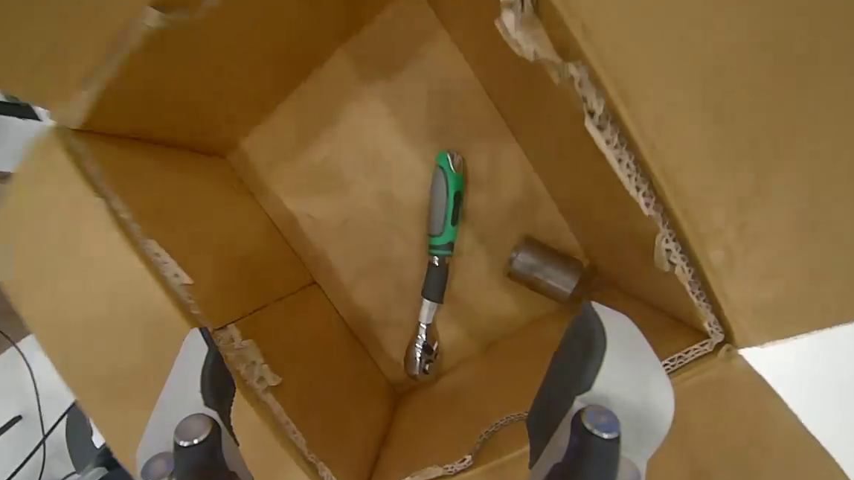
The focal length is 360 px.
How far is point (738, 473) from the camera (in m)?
0.141
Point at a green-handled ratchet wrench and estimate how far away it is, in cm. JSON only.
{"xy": [437, 256], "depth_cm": 30.7}
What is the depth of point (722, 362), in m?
0.163
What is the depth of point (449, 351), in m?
0.347
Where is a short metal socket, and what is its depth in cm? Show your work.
Position in the image: (544, 269)
Edges: (511, 254), (577, 285)
Size in the image = sqrt((577 - 511)^2 + (285 - 254)^2) = 73 px
Real size: about 5.6 cm
Distance from the camera = focal length * real size / size in the image = 360 * 5.6 / 73 = 27.6 cm
